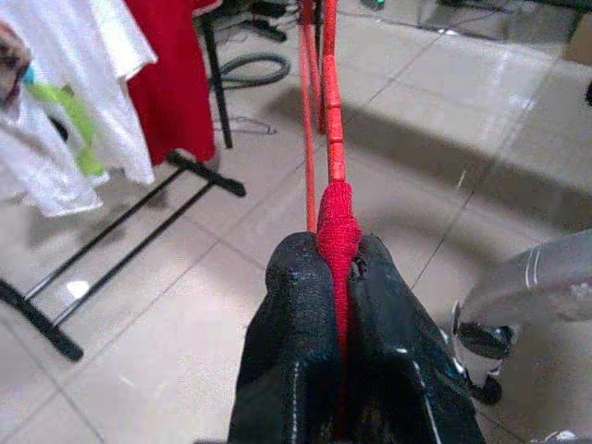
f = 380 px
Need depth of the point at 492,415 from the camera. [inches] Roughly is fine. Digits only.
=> 33
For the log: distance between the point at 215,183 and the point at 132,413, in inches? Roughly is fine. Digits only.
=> 28
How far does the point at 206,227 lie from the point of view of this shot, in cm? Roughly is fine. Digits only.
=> 117
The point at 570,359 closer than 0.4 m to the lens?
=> No
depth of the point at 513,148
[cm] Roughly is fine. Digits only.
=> 131
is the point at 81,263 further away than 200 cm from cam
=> No
